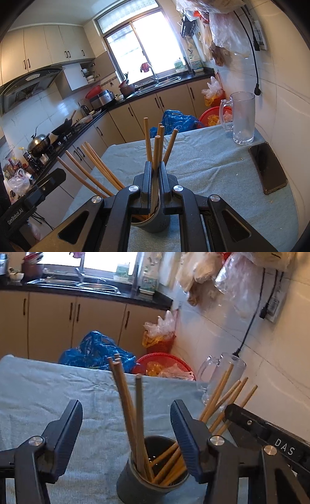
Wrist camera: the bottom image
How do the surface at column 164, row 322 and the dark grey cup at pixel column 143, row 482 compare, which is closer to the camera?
dark grey cup at pixel column 143, row 482
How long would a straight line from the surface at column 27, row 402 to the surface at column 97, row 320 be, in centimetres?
108.2
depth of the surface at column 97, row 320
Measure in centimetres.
129.8
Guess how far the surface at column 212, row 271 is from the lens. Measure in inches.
31.1
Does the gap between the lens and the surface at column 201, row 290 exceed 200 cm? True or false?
false
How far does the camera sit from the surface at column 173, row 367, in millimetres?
990
